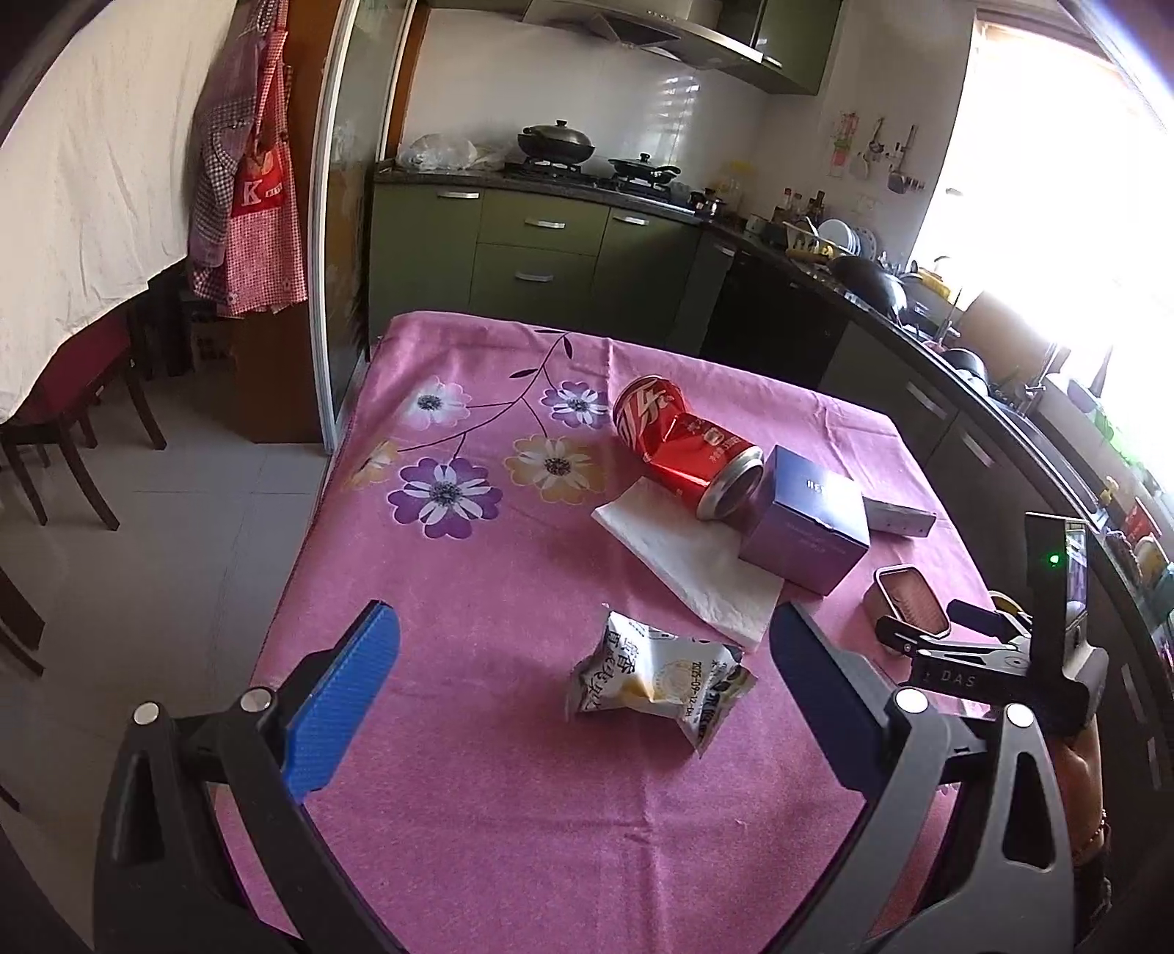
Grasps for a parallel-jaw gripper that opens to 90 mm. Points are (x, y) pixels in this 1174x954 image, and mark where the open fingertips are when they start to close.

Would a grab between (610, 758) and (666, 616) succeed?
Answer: Yes

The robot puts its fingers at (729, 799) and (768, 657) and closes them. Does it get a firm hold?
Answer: No

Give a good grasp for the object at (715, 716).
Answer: [[655, 746], [663, 628]]

